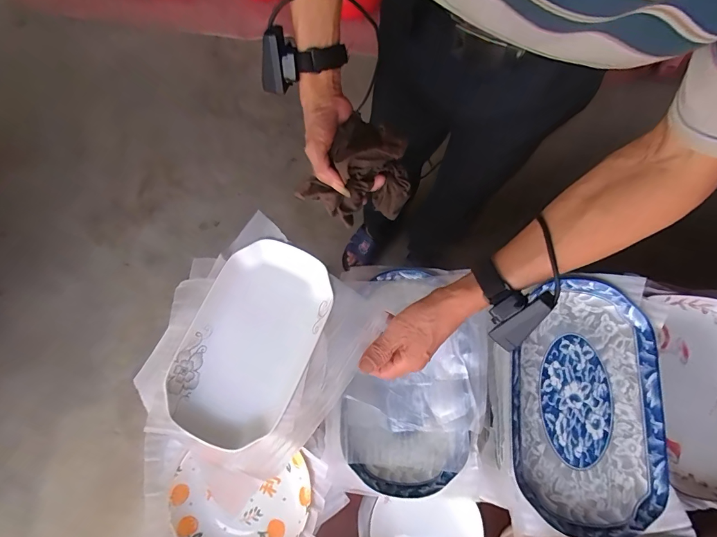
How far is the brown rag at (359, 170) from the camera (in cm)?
51.3
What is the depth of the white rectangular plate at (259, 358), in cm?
53.4
